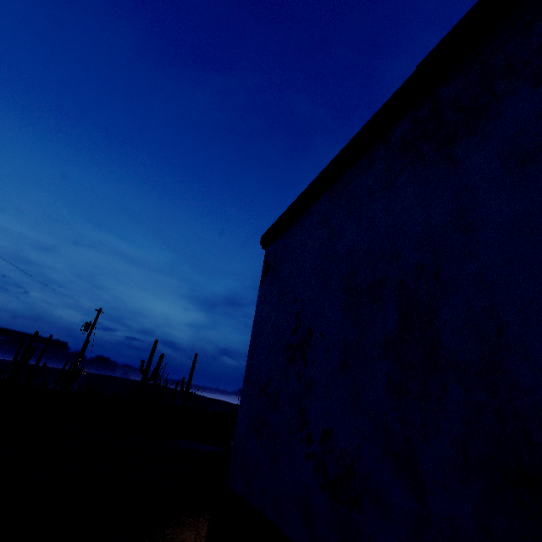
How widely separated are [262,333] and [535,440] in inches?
108

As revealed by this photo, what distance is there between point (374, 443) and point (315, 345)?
91 cm

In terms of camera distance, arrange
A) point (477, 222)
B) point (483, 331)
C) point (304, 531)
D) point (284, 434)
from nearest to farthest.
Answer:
1. point (483, 331)
2. point (477, 222)
3. point (304, 531)
4. point (284, 434)

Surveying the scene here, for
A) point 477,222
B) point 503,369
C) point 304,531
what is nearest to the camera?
point 503,369

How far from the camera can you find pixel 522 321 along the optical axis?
1143mm

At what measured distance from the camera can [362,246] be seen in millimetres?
2250

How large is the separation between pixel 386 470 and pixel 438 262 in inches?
46.5

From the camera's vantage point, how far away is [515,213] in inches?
51.1

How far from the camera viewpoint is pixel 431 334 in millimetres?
1478

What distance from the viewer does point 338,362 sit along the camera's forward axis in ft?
6.77

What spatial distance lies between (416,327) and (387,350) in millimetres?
240

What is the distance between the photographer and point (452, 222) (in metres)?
1.58

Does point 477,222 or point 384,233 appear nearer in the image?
point 477,222

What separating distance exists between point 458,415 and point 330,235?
186 centimetres

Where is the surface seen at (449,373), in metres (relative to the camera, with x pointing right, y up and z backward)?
(0.88, -0.50, -1.33)

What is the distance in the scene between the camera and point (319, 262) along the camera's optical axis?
110 inches

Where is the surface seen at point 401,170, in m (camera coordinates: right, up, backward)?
(1.03, 0.79, -2.12)

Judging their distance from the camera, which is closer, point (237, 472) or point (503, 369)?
point (503, 369)

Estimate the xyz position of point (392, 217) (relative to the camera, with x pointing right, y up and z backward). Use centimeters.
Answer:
(92, 41, -205)

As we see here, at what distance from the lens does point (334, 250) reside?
8.58ft

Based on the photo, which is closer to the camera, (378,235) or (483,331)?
(483,331)

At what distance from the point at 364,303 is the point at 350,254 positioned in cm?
53

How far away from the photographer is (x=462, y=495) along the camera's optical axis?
113 cm
